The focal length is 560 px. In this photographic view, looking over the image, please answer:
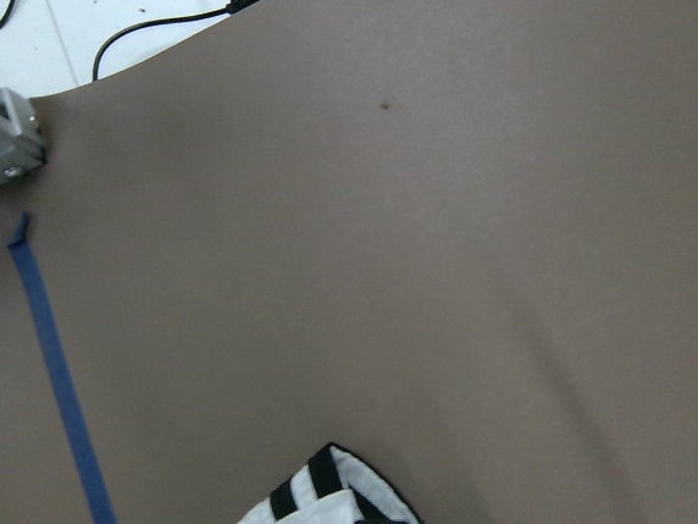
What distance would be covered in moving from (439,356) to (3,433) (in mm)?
202

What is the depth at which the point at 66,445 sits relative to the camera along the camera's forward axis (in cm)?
25.2

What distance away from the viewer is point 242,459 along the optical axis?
0.789 feet

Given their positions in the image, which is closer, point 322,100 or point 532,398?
point 532,398

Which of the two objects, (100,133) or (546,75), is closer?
(546,75)

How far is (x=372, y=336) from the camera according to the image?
0.798 ft

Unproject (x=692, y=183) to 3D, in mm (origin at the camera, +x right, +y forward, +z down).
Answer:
(143, 238, -33)

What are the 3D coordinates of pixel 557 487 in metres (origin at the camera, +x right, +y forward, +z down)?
(0.081, 0.225, 0.088)

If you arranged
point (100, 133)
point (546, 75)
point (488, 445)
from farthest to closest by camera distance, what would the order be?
point (100, 133)
point (546, 75)
point (488, 445)

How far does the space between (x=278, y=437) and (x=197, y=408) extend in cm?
3.9

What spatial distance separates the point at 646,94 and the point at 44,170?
282 millimetres

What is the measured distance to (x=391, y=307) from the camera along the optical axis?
245 mm

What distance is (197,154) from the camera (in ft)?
0.88

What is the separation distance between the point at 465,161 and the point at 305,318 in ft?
0.33

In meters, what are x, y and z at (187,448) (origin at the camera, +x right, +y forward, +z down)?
(-0.070, 0.245, 0.081)

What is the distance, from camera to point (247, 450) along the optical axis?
9.49 inches

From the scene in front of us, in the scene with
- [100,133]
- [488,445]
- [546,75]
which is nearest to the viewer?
[488,445]

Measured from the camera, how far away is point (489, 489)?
228mm

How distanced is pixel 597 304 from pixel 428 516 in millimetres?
109

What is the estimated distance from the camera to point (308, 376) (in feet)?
0.80

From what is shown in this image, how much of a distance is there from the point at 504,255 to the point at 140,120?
184 millimetres

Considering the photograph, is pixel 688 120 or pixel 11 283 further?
pixel 11 283

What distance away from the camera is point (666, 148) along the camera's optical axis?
0.792ft
